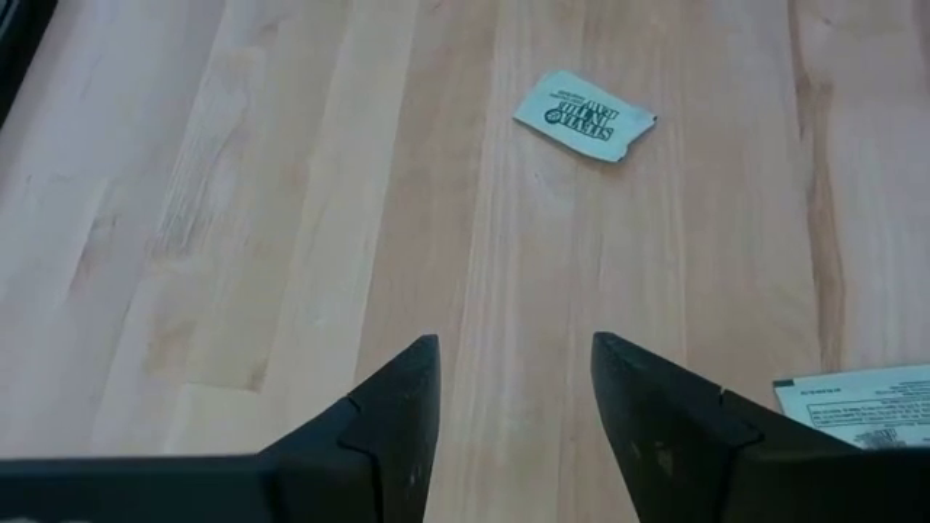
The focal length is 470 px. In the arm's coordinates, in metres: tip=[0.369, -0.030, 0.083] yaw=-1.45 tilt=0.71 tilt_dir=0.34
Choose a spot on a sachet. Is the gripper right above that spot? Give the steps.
Sachet: at (584, 118)
Going straight down, the gripper lands at: (536, 386)
Gap right in the image ≈ 0.030 m
Gap up in the image ≈ 0.122 m
Image right, in the arm's axes = (cos(yaw), sin(yaw)) = (cos(-1.45), sin(-1.45)) = (0.121, -0.993)
Image up, in the arm's axes = (-sin(yaw), cos(yaw)) = (0.993, 0.121)
Move = gap right · image right + gap up · image up = 0.030 · (0.121, -0.993) + 0.122 · (0.993, 0.121) = (0.125, -0.015) m
Target = tip + move = (0.369, -0.030) + (0.125, -0.015) = (0.494, -0.045) m
Distance to move = √(0.125² + (-0.015)²) = 0.126 m
Lined up (within 0.02 m)? 0.126 ≥ 0.02, so no
